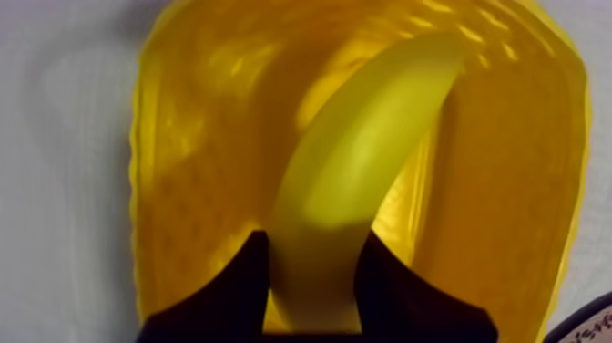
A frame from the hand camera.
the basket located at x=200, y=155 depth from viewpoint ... 17.2 cm
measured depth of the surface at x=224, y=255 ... 19.1 cm
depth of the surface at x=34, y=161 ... 25.6 cm
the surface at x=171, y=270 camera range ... 15.7 cm
